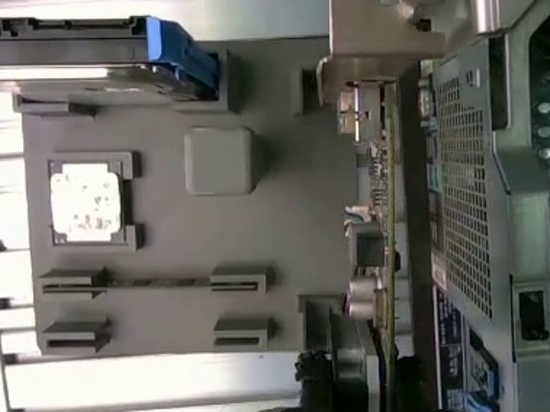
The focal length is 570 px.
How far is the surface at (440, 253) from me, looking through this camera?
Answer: About 34.3 cm
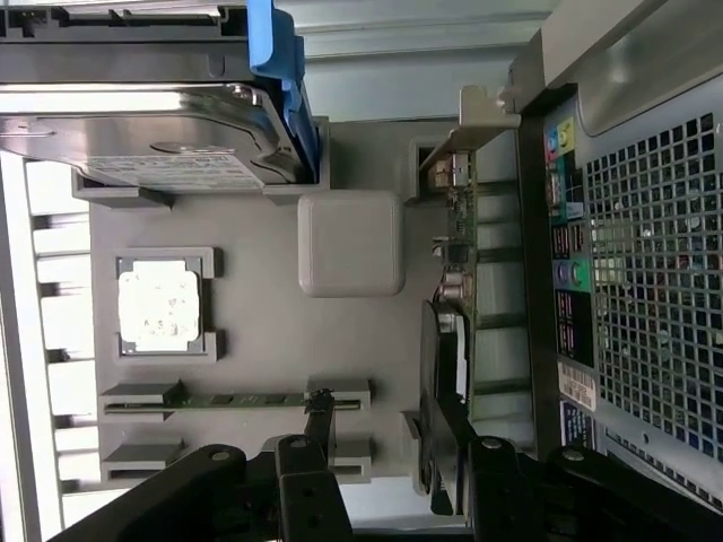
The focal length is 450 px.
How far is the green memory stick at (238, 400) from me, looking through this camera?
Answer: About 24.7 cm
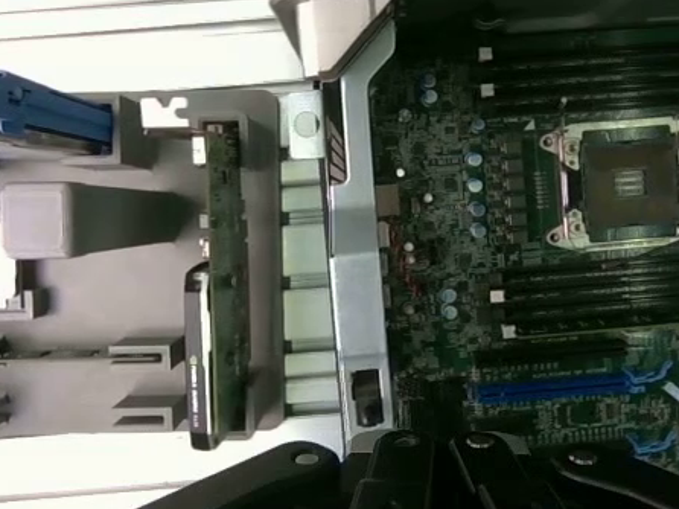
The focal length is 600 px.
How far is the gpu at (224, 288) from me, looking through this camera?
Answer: About 31.0 cm
